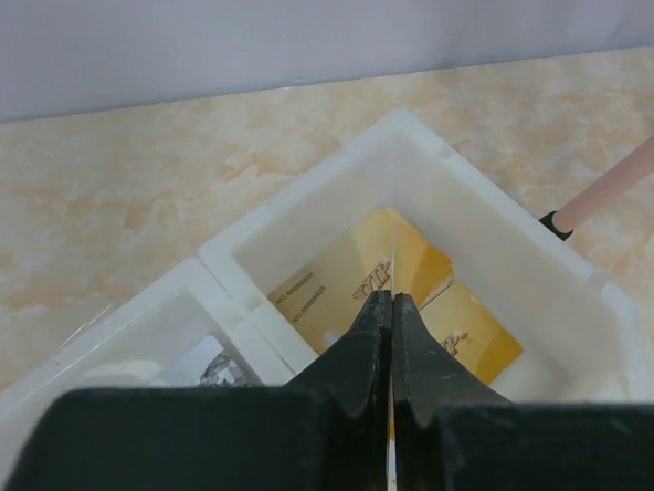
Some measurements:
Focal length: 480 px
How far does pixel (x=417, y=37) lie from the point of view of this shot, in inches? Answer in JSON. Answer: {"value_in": 12.9}
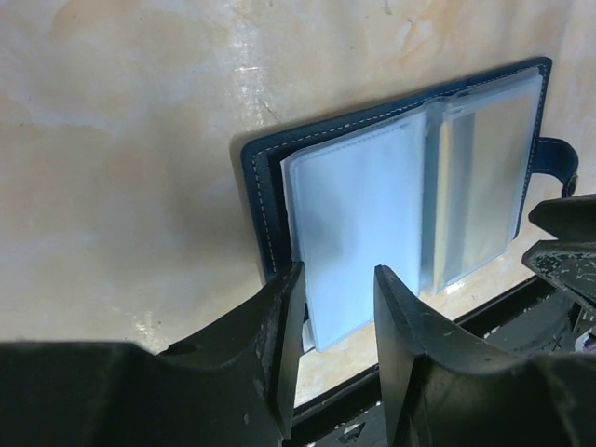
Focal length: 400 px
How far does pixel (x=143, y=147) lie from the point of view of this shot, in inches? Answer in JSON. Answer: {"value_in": 4.5}
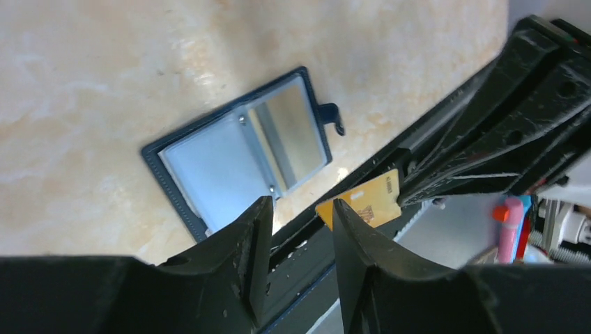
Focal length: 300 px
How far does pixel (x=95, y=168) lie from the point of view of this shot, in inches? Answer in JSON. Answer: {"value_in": 7.6}
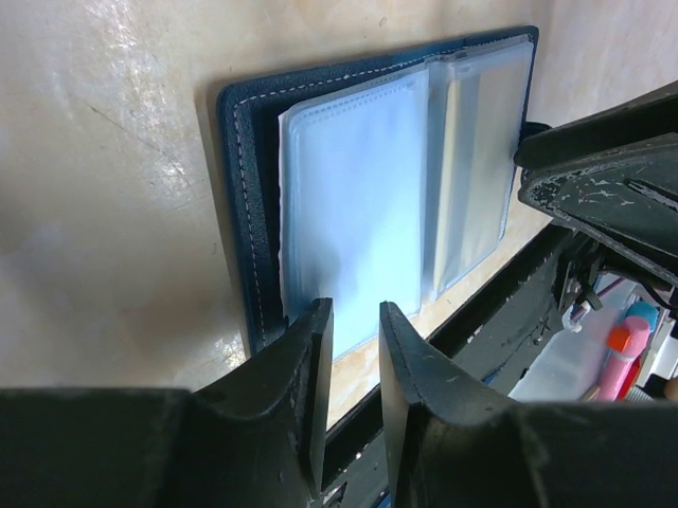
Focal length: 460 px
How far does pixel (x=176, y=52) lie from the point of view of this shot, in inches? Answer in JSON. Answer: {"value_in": 3.7}
